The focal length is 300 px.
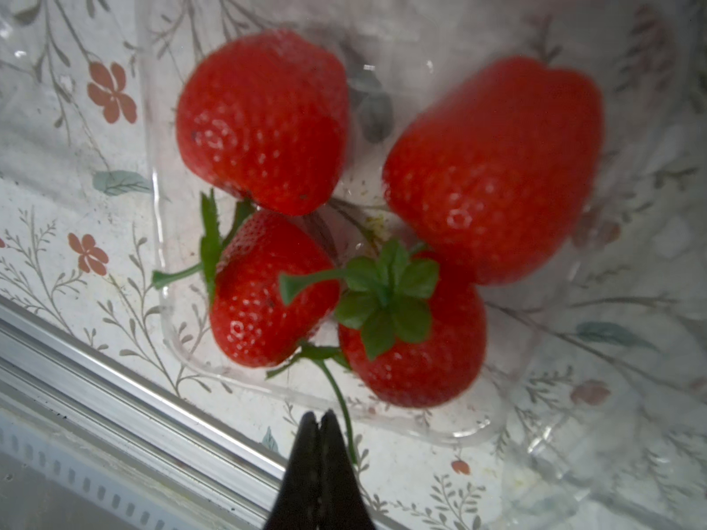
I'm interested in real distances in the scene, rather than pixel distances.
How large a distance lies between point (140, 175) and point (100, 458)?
174mm

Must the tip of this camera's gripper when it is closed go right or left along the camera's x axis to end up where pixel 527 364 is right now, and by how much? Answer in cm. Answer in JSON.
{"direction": "right", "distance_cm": 7.0}

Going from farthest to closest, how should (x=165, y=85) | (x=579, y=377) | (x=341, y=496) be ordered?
(x=579, y=377) > (x=165, y=85) > (x=341, y=496)

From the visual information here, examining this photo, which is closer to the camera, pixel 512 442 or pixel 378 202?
pixel 378 202

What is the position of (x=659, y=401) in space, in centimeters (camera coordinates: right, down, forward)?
(10.1, 4.2, 11.1)

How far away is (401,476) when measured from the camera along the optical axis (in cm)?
14.2

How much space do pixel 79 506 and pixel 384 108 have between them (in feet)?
1.008

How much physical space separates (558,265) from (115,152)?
0.151 metres

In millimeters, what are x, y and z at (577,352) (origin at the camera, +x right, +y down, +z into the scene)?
(74, 27, 108)

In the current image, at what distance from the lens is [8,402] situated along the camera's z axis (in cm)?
15.7

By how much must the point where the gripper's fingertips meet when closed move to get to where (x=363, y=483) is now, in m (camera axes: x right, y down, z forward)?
(0.014, 0.050, 0.053)

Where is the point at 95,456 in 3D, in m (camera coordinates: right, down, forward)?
(-0.158, 0.109, 0.167)

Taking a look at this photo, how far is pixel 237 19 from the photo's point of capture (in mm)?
79

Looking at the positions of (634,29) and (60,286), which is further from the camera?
(60,286)

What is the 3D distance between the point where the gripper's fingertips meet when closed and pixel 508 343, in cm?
6.8

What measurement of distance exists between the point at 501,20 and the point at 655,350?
0.341 feet

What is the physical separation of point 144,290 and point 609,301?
168 mm

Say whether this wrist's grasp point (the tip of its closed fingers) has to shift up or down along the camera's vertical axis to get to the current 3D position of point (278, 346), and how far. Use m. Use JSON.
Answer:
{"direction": "up", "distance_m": 0.027}

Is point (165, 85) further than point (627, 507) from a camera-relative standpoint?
No

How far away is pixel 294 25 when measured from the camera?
0.259ft

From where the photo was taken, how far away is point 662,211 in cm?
8.9

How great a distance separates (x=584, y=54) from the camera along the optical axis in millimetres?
77

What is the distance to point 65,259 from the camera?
0.117m

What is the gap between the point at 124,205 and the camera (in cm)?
10.4

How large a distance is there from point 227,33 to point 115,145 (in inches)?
2.17

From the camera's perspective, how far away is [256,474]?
0.157 m

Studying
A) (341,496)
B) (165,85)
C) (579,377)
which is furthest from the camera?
(579,377)
